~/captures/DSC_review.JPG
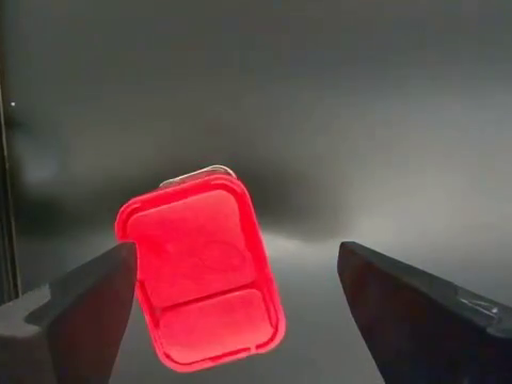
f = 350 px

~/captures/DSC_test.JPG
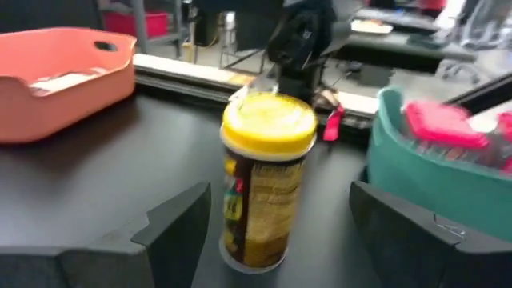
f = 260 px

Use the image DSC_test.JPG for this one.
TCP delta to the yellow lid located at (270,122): left by 0.5 centimetres, up by 2.3 centimetres, forward by 2.5 centimetres
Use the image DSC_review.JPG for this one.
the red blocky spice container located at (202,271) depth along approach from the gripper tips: 0.7 centimetres
